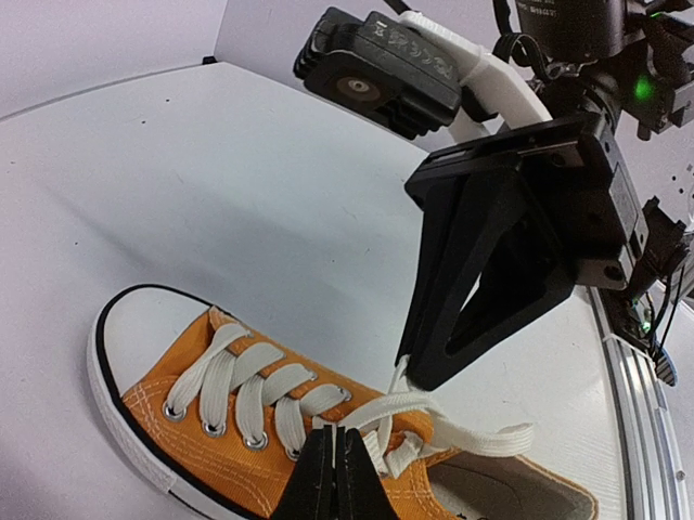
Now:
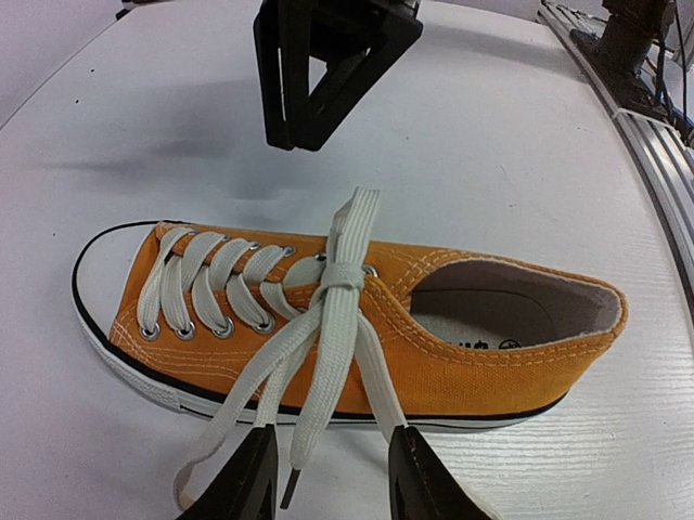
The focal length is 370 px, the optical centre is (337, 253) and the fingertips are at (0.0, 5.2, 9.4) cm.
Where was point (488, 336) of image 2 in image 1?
[468, 511]
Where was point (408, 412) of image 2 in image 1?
out of view
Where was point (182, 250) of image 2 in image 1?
[238, 351]
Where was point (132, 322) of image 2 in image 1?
[159, 395]
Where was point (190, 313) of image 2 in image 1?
[228, 414]
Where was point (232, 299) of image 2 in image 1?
[280, 420]
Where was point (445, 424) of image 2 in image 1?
out of view
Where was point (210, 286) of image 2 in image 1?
[261, 399]
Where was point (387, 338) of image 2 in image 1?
[403, 496]
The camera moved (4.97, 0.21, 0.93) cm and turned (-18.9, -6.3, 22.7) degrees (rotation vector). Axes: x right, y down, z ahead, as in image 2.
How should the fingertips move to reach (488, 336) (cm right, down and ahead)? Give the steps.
Match in image 1: (468, 511)
Lens distortion: too large to triangulate
Depth: about 15.6 cm
Right of the camera: about 6.9 cm
Down from the camera: about 3.8 cm
From the fingertips = (right, down, depth) - fingertips = (6.9, 3.8, 15.6) - (0.0, 5.2, 9.4) = (6.9, -1.4, 6.2) cm
Between the fingers? no
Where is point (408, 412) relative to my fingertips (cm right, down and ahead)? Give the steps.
Match in image 1: out of view, so can't triangulate
Depth: about 12.7 cm
Right of the camera: about 2.6 cm
Down from the camera: about 5.9 cm
From the fingertips = (right, down, depth) - fingertips = (2.6, 5.9, 12.7) - (0.0, 5.2, 9.4) = (2.6, 0.7, 3.3) cm
Between the fingers? no
